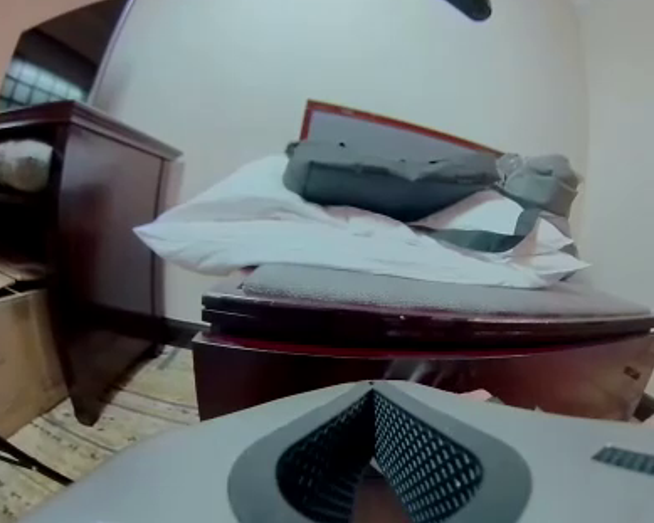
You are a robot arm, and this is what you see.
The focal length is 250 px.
- From this vantage point, how far off is the surface at <347, 232>?
- 410 mm.
- From this vantage point, how far off is the surface at <377, 458>?
- 97 mm.
- From this vantage point, how far off is the surface at <463, 315>?
- 254 mm.
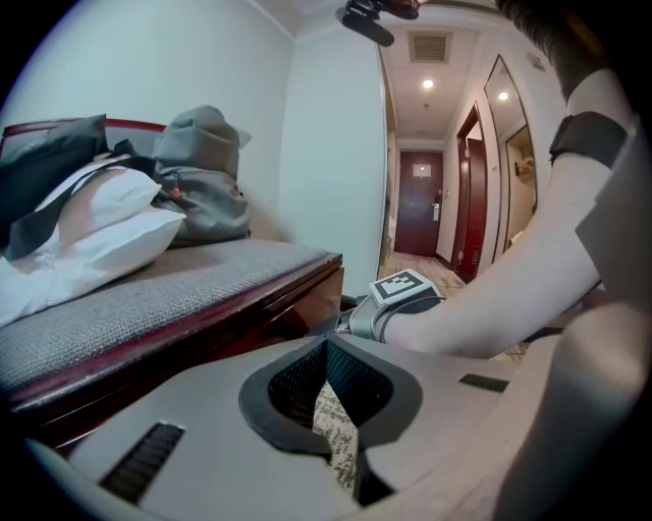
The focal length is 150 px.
- From this vantage point, how far off is the surface at <248, 171>?
- 723 mm.
- From this vantage point, how far off is the surface at <378, 137>?
- 645 mm.
- From this vantage point, how far off is the surface at <372, 275>?
- 809 mm.
